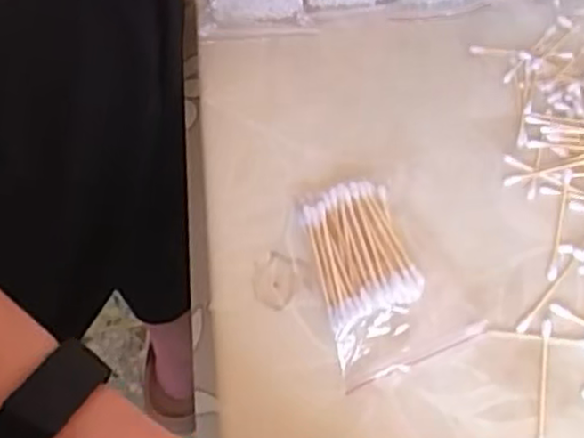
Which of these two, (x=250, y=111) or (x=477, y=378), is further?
(x=250, y=111)

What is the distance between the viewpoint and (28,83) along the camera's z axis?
0.420 meters

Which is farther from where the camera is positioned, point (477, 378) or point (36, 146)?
point (36, 146)

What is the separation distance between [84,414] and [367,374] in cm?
13.4

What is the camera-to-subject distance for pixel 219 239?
391 millimetres

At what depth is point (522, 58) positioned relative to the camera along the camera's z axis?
444 millimetres

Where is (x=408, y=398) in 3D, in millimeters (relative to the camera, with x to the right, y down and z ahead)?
(56, 85, 349)

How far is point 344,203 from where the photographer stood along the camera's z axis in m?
0.383

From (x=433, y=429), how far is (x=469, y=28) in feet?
0.865

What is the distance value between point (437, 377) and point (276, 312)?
86 mm

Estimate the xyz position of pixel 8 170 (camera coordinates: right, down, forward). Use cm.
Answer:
(-16.1, -2.9, 41.7)

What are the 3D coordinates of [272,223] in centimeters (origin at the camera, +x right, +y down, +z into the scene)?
(-1.0, 0.2, 39.4)

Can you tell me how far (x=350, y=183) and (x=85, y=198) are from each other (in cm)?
16.1

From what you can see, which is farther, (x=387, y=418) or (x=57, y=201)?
(x=57, y=201)

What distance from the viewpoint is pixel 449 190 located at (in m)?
0.403

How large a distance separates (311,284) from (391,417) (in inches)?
3.03

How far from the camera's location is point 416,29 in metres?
0.466

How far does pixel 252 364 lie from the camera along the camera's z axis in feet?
1.173

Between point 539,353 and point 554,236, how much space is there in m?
0.070

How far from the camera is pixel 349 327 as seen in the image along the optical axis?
35.1 centimetres

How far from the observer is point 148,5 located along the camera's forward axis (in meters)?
0.423
